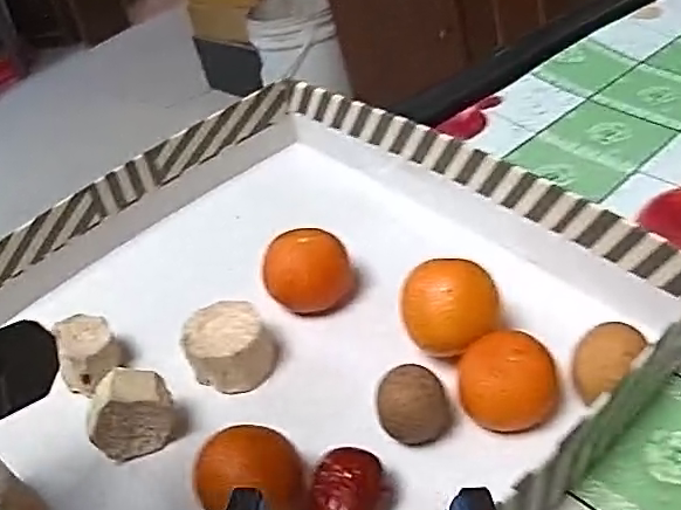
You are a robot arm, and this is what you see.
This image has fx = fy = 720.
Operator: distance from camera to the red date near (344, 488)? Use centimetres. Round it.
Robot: 20 centimetres
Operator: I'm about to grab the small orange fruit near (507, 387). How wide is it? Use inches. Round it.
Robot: 1 inch
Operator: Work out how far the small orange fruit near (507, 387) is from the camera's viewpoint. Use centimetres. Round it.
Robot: 21 centimetres
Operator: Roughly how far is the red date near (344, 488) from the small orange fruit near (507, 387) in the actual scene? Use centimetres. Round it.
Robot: 6 centimetres
